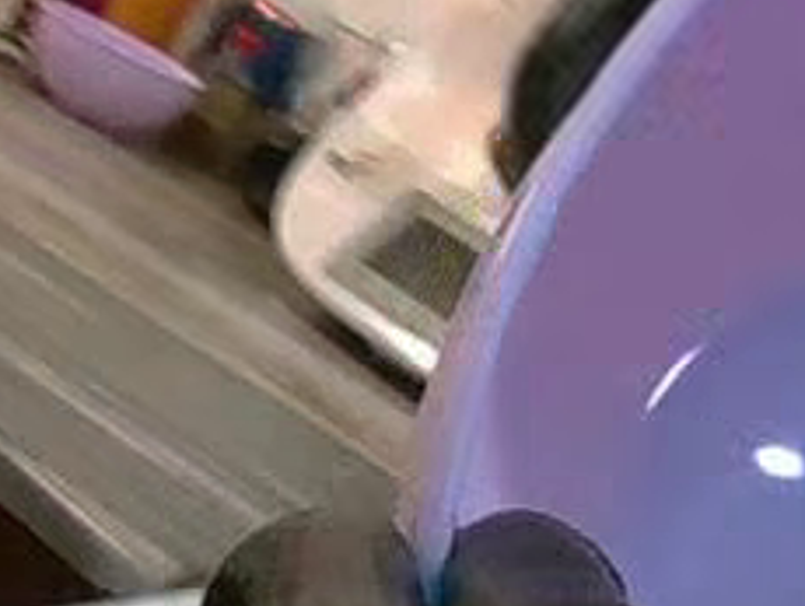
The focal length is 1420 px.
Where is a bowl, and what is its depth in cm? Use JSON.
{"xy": [103, 75], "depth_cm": 104.3}
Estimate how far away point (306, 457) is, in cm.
61.3
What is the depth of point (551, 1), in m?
0.942
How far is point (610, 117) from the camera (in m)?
0.092
